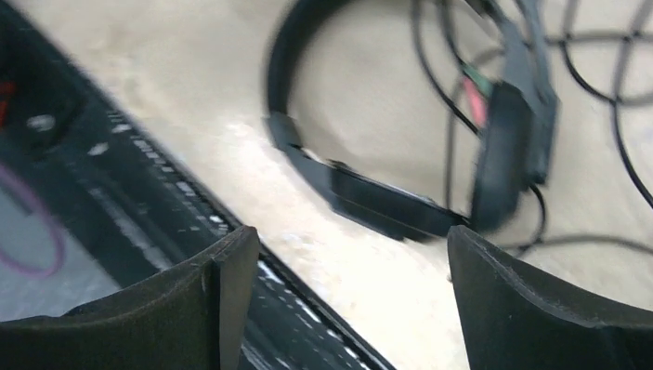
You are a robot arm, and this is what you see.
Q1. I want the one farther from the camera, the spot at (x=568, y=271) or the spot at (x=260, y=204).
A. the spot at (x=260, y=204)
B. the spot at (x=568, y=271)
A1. A

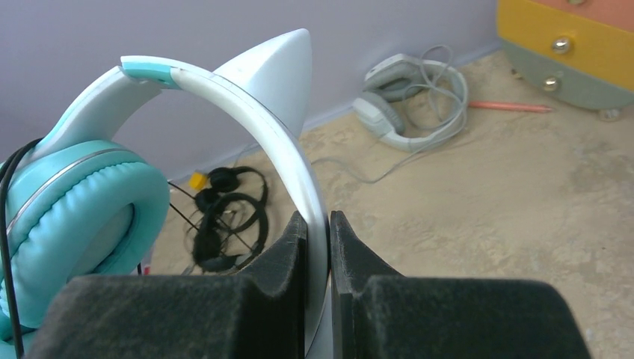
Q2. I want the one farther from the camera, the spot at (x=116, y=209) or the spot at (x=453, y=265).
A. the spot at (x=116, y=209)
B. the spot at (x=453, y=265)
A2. B

